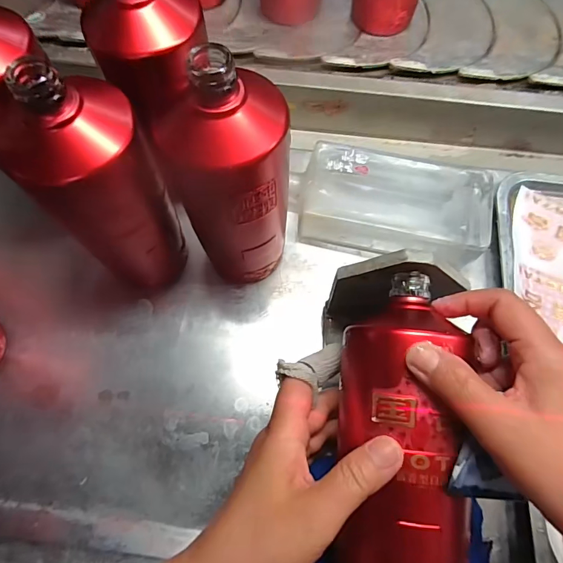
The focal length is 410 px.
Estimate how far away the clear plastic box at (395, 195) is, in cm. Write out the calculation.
Edges: (300, 190), (491, 225)
Actual span ≈ 19.0 cm
Span in pixels = √((491 − 300)² + (225 − 190)²) = 194 px
Distance = focal length × actual span / span in pixels = 410 × 19.0 / 194 = 40.2 cm
